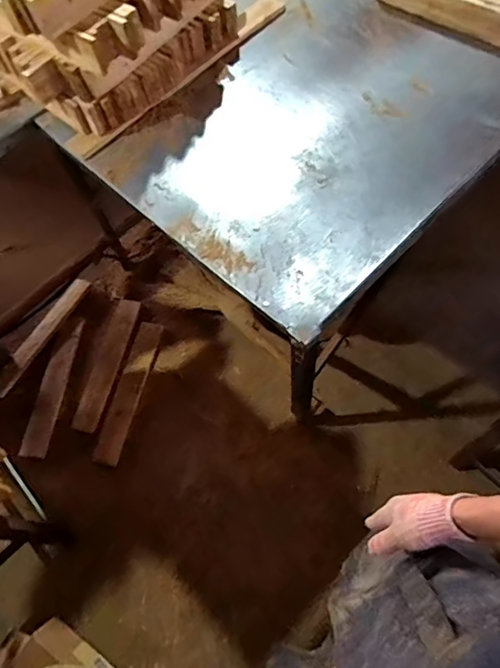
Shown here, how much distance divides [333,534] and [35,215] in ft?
5.670

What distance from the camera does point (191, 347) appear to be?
5.234ft

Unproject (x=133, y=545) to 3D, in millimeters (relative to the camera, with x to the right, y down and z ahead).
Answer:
(-334, 605, 1409)

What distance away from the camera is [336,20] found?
1.337 m

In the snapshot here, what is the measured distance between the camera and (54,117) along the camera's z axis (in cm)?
122.0

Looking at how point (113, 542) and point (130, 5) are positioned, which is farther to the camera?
point (113, 542)

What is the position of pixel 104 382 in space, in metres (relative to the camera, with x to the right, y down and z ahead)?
(-0.471, 0.156, 1.593)

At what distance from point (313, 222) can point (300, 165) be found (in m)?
0.177

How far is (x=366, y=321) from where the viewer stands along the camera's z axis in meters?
1.638

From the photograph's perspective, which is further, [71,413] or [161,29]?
[71,413]

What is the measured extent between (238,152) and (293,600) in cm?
117.6

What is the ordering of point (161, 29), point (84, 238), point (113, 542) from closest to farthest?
point (161, 29) → point (113, 542) → point (84, 238)

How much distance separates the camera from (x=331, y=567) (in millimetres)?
1355

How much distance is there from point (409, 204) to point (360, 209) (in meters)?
0.121

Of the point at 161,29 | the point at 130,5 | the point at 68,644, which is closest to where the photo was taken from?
the point at 130,5

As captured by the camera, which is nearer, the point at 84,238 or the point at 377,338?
the point at 377,338

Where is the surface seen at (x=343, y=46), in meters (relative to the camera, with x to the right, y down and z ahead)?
(0.248, -0.762, 1.303)

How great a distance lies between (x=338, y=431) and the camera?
57.84 inches

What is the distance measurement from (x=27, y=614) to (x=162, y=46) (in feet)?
4.958

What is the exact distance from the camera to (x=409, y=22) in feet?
4.398

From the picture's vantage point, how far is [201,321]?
63.09 inches

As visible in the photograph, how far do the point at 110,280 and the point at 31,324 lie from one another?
30.1 centimetres

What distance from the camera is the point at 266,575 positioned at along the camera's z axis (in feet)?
4.434
